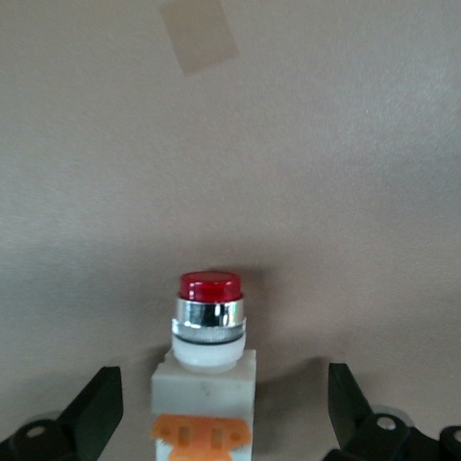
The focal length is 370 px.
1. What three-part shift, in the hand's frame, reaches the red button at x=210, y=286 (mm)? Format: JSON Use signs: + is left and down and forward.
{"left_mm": 4, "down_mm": -46, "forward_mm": -27}
